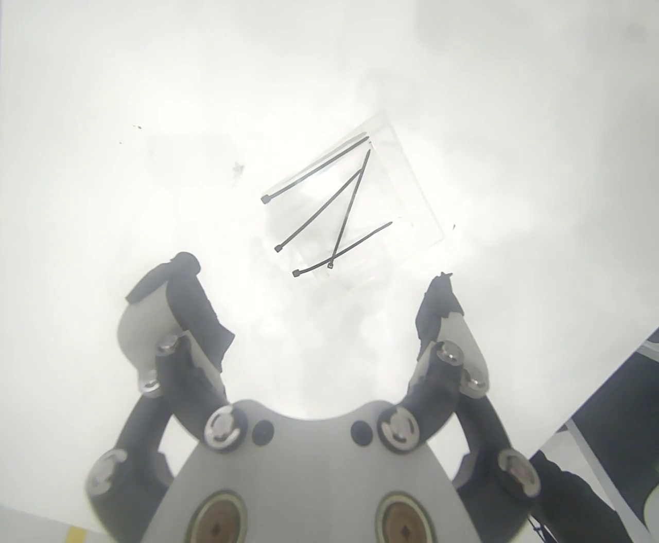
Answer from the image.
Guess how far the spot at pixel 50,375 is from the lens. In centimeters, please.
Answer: Roughly 24.9 centimeters from the viewpoint.
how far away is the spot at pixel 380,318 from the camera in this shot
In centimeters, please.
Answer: Looks like 22.2 centimeters.
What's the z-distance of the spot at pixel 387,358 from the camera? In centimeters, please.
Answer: Roughly 23.3 centimeters from the viewpoint.
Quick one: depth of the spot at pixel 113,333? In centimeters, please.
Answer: About 23.3 centimeters.
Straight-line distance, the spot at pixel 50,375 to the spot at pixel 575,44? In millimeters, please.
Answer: Straight line: 553 millimeters.
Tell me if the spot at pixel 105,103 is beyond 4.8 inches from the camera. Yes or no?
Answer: yes
